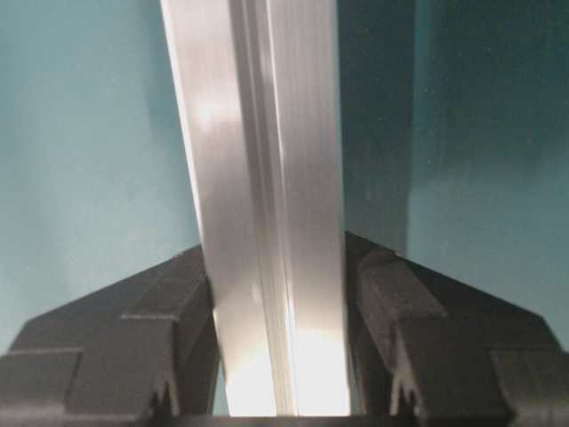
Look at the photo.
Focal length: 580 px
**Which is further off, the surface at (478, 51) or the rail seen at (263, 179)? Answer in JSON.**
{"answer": "surface at (478, 51)"}

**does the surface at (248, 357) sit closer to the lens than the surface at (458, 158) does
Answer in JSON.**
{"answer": true}

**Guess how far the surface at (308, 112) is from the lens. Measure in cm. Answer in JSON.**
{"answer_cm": 11.0}

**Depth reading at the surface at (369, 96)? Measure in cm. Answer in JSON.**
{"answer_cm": 15.4}

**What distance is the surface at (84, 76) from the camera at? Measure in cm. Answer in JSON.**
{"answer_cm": 15.9}

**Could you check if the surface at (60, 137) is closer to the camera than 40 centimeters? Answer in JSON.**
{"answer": true}

